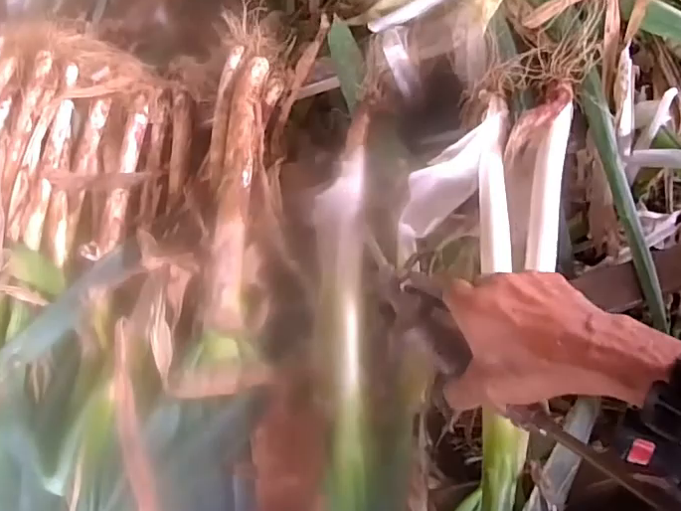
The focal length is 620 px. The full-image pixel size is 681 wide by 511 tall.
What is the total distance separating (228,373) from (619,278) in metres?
0.37

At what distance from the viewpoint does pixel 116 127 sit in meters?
0.71

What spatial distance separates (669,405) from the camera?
0.978 feet

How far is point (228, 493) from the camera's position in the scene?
0.48 meters

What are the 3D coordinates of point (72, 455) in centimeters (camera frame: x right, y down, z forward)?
(-23.9, 18.6, 49.7)

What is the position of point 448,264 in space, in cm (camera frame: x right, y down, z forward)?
(9.2, 0.9, 52.2)

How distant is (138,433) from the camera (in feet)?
1.63

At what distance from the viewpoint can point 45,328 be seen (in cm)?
57.4

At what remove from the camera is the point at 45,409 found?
0.55 m

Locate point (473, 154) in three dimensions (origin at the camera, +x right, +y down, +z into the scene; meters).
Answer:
(0.122, -0.091, 0.547)

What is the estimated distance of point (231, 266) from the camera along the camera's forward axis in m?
0.56

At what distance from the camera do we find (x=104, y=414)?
1.660ft

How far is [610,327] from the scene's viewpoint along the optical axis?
33.9 cm
